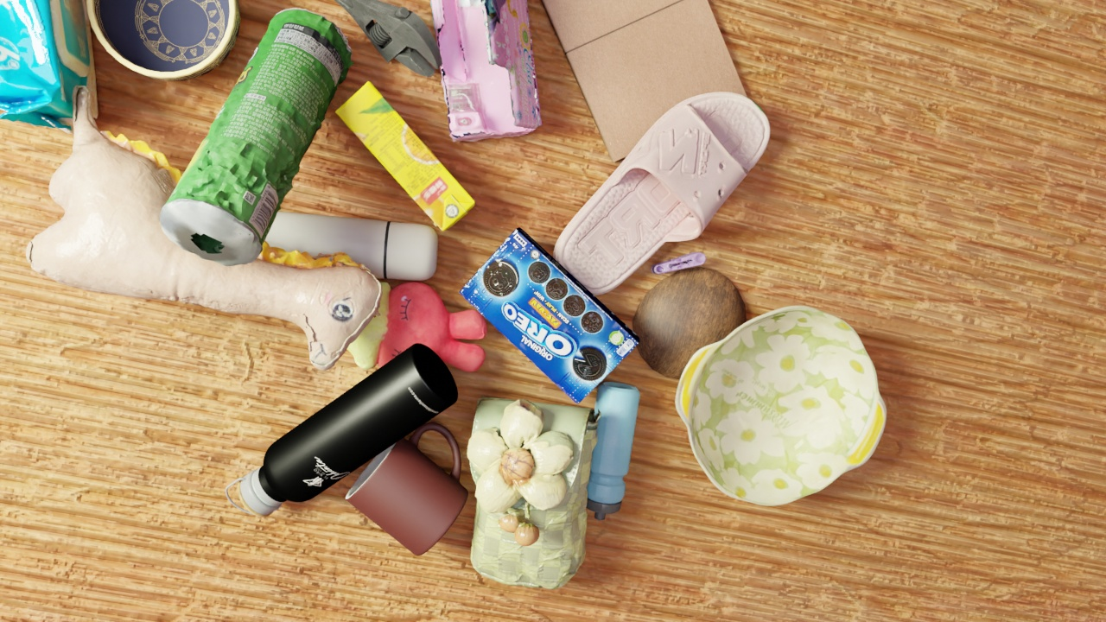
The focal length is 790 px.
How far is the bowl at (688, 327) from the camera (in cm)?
75.4
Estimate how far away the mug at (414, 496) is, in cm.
72.1
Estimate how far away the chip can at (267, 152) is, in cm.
61.5
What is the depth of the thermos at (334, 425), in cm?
69.3
